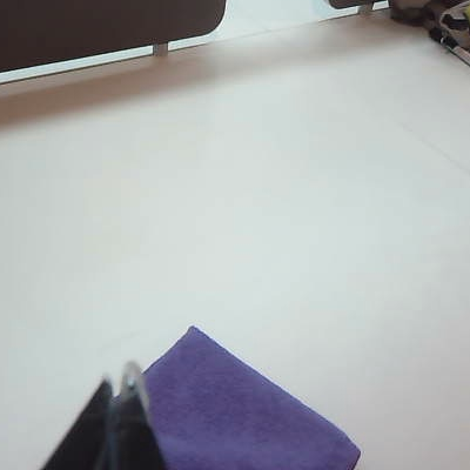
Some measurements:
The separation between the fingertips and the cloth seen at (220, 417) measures 12 inches.
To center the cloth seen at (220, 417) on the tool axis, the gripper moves 2 inches to the right and 9 inches down.
